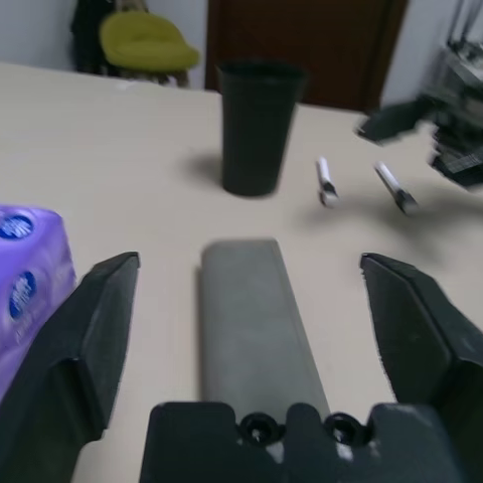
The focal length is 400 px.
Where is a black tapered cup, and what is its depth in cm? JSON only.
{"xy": [261, 91], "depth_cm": 32.7}
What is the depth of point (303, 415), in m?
0.061
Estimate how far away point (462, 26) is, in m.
1.782
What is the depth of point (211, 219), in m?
0.361
